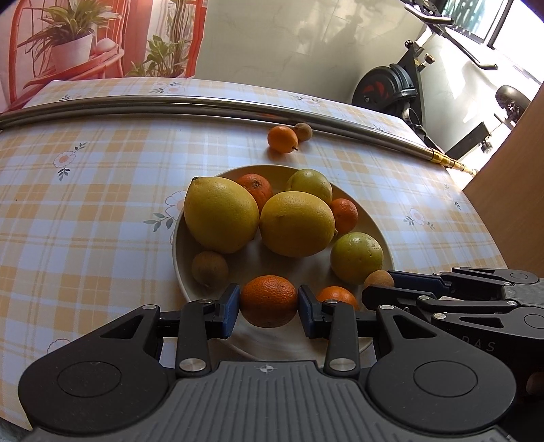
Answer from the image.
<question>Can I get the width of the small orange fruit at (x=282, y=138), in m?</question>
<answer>0.038 meters</answer>
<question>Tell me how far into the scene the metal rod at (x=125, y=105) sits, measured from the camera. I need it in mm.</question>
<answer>283 millimeters</answer>
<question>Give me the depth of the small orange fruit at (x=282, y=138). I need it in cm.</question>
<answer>30.2 centimeters</answer>
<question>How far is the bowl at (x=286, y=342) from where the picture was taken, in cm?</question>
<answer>17.0 centimeters</answer>
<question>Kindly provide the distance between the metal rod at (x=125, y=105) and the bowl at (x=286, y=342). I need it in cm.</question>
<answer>34.9 centimeters</answer>
